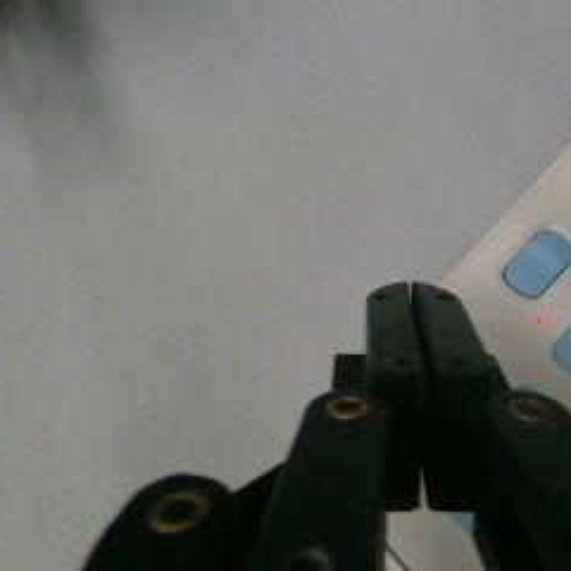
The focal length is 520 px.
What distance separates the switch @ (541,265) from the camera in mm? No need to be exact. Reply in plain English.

From where the picture was taken, the switch @ (541,265) is about 129 mm away.

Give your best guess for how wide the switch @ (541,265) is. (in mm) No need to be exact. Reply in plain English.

To grasp the switch @ (541,265), the gripper must open about 12 mm.

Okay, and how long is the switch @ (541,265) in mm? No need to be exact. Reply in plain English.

The longest side of the switch @ (541,265) is approximately 18 mm.

